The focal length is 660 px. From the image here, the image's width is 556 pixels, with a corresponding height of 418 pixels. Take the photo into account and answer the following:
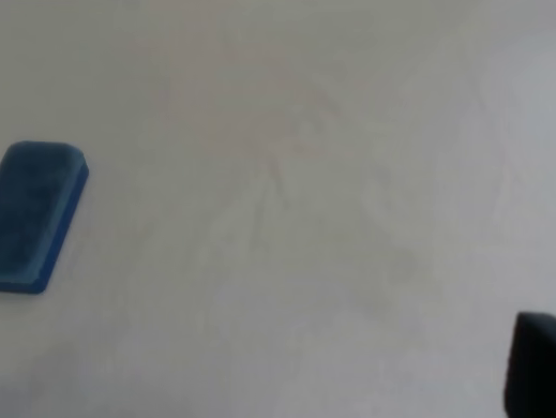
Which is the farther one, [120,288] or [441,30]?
[441,30]

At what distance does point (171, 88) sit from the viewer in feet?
1.72

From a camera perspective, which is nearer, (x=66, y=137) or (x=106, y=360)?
(x=106, y=360)

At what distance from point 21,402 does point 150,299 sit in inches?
3.58

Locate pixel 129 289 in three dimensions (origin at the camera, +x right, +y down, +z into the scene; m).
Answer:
(-0.094, 0.051, 0.416)

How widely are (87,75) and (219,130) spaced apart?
13.0 centimetres

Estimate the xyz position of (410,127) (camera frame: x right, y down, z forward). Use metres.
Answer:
(0.096, -0.059, 0.476)

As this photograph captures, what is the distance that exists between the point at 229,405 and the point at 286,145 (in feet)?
0.64

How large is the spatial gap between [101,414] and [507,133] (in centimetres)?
32.2

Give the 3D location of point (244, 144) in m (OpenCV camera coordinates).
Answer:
(-0.024, -0.047, 0.483)

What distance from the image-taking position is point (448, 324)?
38.2cm

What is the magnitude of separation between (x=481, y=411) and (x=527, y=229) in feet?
0.41

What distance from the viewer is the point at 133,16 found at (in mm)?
581

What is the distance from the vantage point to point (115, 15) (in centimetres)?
58.4

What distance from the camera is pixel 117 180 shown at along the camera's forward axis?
0.47m

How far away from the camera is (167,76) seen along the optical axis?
1.745 ft

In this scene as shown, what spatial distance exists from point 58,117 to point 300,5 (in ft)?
0.72

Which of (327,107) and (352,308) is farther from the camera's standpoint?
(327,107)

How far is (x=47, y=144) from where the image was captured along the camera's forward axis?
462 millimetres

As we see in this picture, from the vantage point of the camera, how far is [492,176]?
0.44m

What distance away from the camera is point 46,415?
14.59 inches
